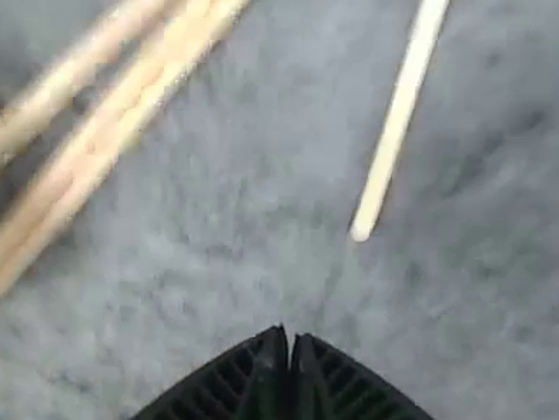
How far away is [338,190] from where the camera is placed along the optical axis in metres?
0.180

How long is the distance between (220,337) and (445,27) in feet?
0.352

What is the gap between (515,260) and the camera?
0.595ft

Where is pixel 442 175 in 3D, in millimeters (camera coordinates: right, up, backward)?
(46, 10, -179)

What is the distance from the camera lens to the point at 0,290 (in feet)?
0.611

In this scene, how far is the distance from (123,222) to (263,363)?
0.272ft

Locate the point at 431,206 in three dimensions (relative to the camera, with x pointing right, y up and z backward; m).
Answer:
(0.043, 0.001, -0.180)

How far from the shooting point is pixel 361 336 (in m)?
0.187

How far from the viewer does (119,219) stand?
7.22 inches

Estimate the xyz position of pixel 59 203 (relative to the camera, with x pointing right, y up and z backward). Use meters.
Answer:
(-0.059, 0.002, -0.180)

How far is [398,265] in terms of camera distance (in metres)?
0.183

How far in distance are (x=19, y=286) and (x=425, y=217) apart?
0.116 metres

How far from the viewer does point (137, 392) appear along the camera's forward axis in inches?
7.59

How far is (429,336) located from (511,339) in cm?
2.5

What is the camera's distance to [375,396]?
0.106 meters

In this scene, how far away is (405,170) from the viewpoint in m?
0.179

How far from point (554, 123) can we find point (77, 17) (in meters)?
0.130

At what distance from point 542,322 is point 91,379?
13.4 centimetres
